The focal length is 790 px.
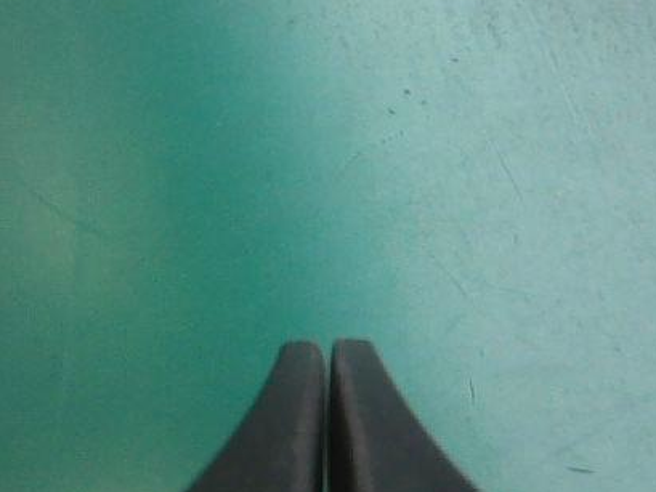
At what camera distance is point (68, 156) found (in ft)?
1.36

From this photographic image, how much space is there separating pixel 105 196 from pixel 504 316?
0.675 ft

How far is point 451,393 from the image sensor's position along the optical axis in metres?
0.34

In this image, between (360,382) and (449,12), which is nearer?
(360,382)

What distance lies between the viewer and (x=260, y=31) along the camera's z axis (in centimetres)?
41.9

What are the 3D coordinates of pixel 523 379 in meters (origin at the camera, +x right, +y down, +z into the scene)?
(0.082, 0.055, 0.338)

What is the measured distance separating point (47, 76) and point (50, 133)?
0.04 metres

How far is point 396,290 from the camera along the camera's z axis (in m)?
0.36

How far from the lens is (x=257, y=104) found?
0.41 m

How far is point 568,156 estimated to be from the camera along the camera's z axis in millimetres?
366

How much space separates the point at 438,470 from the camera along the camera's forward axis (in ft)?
0.28

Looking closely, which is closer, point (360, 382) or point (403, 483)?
point (403, 483)

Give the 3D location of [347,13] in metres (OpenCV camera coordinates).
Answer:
(0.010, -0.123, 0.413)

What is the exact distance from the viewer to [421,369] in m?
0.35

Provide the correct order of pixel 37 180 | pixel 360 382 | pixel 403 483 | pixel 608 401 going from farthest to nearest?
pixel 37 180 > pixel 608 401 > pixel 360 382 > pixel 403 483

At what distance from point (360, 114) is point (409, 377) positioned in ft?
0.43

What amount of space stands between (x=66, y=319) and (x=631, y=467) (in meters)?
0.26

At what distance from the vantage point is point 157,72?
42.2 centimetres

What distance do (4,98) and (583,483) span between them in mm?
348

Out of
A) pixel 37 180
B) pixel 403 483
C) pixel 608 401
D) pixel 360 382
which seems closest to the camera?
pixel 403 483

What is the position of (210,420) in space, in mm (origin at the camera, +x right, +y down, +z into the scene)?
(-51, 77, 356)

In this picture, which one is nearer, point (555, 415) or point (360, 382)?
point (360, 382)
